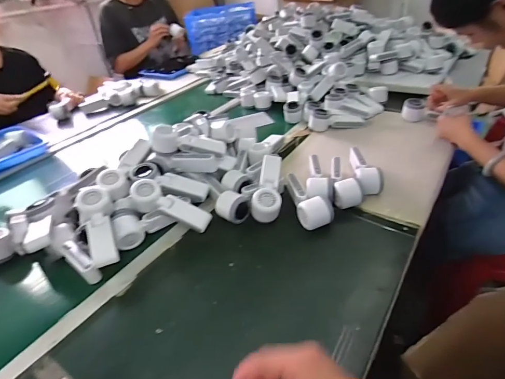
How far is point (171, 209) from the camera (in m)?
0.635
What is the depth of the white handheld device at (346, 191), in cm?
71.7
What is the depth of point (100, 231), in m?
0.578
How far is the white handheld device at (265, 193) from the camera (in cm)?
68.8
